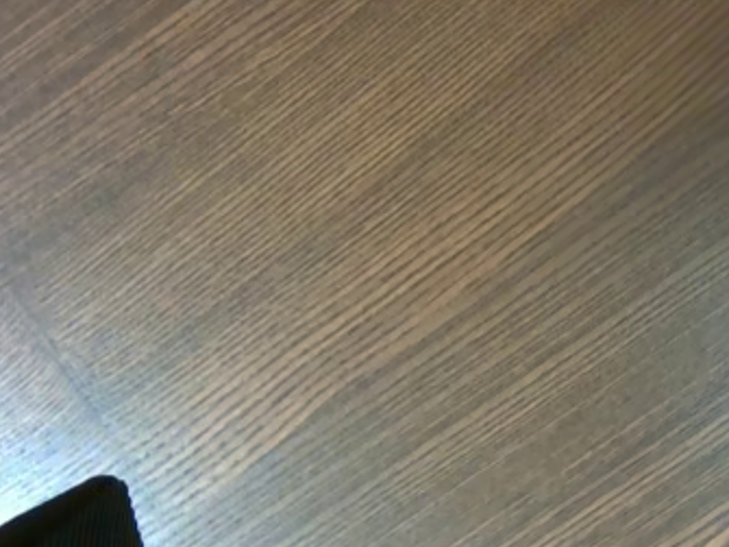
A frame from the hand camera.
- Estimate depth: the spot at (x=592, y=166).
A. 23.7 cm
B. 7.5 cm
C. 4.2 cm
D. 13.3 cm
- A
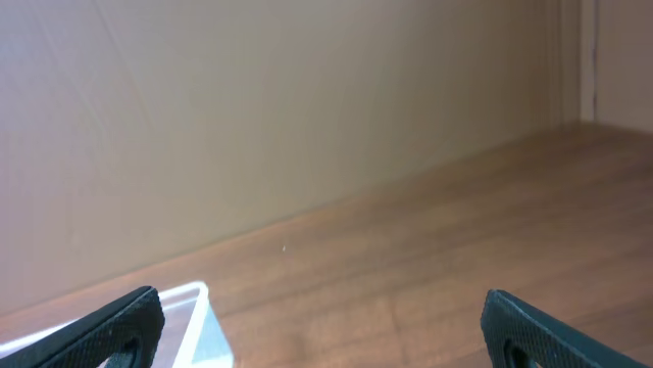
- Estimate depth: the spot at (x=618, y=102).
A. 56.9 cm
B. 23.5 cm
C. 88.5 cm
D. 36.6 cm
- A
